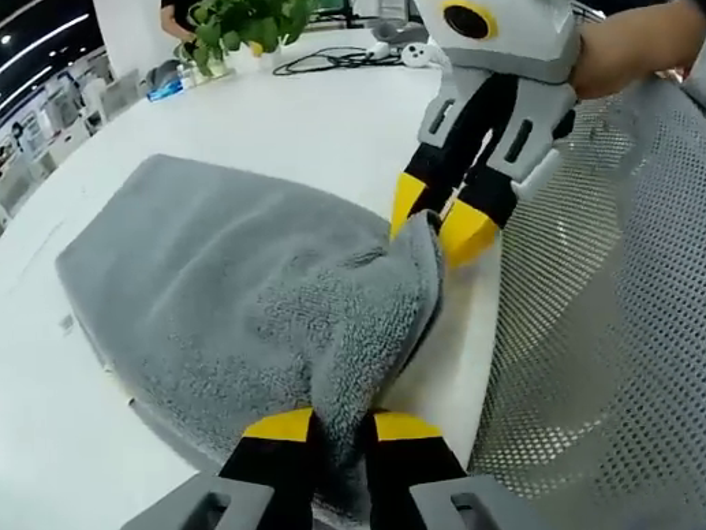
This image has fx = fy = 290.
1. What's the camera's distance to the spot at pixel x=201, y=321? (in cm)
approximately 14.0 cm
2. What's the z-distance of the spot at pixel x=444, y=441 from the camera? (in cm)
approximately 7.6 cm
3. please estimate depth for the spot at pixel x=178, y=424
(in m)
approximately 0.107 m
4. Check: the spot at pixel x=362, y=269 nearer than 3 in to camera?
nope
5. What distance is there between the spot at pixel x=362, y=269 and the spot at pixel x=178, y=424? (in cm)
approximately 12.2 cm
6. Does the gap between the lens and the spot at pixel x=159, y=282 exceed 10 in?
nope
